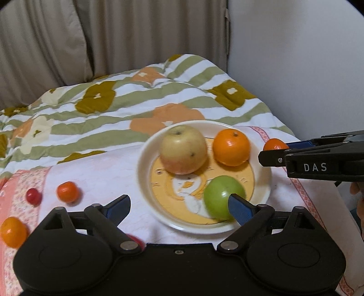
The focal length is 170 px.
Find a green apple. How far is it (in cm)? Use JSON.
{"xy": [221, 195], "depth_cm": 18.4}
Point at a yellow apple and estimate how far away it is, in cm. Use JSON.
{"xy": [183, 149], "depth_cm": 22.0}
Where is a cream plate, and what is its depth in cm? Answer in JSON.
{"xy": [145, 182], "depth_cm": 23.8}
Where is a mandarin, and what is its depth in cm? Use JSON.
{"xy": [274, 144], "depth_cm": 17.5}
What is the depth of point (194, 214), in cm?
21.4
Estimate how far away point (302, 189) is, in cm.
22.9
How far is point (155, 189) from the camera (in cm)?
24.1
